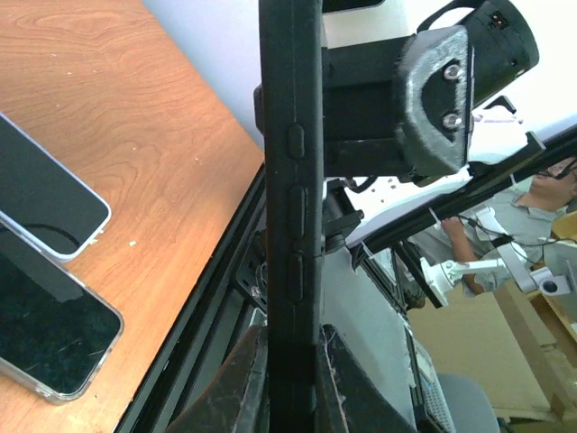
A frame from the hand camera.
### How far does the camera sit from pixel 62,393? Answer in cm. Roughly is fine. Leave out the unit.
23

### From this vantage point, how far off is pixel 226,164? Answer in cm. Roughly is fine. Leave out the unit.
58

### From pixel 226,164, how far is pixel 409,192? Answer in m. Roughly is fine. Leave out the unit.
0.29

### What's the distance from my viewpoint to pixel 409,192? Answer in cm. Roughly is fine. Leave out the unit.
47

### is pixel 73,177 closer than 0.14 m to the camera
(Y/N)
N

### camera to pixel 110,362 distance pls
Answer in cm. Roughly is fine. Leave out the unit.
27

